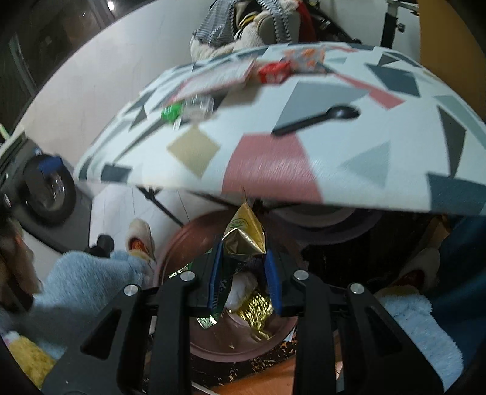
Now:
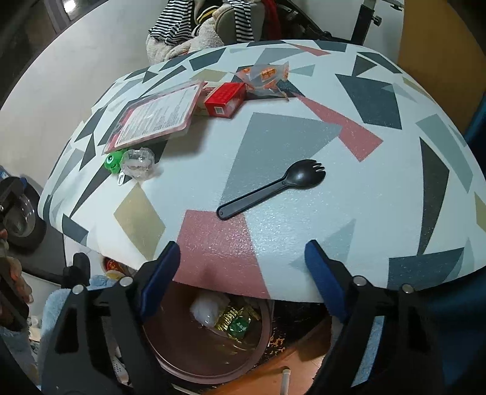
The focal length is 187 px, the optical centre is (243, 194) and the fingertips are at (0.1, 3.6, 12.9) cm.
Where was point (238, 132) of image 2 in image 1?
[286, 92]
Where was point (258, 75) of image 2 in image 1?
[300, 54]
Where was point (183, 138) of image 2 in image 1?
[240, 94]
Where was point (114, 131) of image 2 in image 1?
[170, 96]
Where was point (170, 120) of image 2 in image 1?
[230, 78]
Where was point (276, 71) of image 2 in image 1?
[315, 52]
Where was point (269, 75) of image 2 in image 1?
[310, 54]
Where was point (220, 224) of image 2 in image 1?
[274, 140]
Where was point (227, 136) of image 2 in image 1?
[276, 95]
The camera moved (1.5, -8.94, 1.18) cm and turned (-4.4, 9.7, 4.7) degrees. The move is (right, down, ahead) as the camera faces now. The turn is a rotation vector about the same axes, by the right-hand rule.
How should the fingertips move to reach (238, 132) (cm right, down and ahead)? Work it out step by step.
Same point in image 1: (286, 92)
Lens distortion: too large to triangulate
Estimated depth ~ 20.6 cm
Right of the camera ~ -0.6 cm
Down from the camera ~ -7.1 cm
Offset = (right, down, depth) - fingertips = (-0.6, -7.1, 20.6) - (0.1, 3.6, 12.9) = (-0.7, -10.7, 7.7) cm
Between the fingers? no
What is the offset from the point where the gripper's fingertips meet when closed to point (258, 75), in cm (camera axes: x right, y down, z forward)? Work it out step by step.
Same point in image 1: (300, 54)
Lens distortion: too large to triangulate
Estimated depth ~ 19.9 cm
Right of the camera ~ 1.8 cm
Down from the camera ~ -14.8 cm
Offset = (right, down, depth) - fingertips = (1.8, -14.8, 19.9) - (0.1, 3.6, 12.9) = (1.7, -18.4, 7.0) cm
Between the fingers? no
